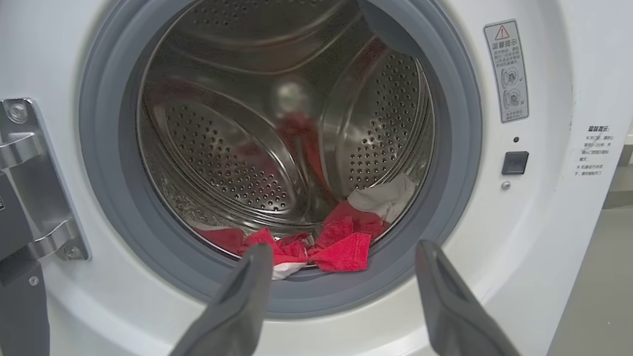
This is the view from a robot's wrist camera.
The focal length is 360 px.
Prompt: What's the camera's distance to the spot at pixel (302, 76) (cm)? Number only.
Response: 64.3

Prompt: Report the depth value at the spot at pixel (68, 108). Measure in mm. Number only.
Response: 294

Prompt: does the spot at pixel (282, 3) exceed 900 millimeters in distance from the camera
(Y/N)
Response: N.

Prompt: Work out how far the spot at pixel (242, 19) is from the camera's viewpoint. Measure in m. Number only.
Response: 0.606

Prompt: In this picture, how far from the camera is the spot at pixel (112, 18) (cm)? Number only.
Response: 27.3

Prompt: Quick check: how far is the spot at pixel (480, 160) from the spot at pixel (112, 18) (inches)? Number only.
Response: 12.4

